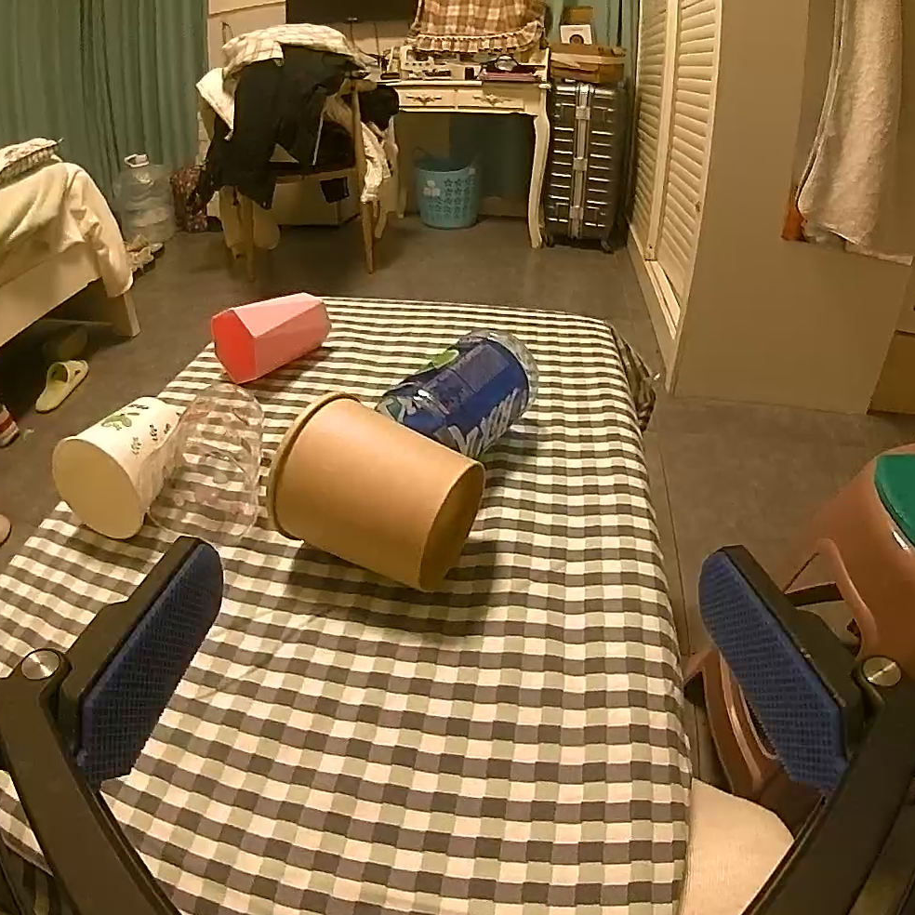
If the pink cup at <270, 332> rolls and bumps the blue cup at <465, 392>, does the blue cup at <465, 392> get pushed right or left as the camera sees it? -> right
In image coordinates where y increases downward, which object has the smaller y value: the pink cup at <270, 332> or the brown paper cup at <377, 490>? -> the pink cup
Is it accurate to tell a viewer of this photo that the blue cup at <465, 392> sits on the left side of the pink cup at <270, 332>? -> no
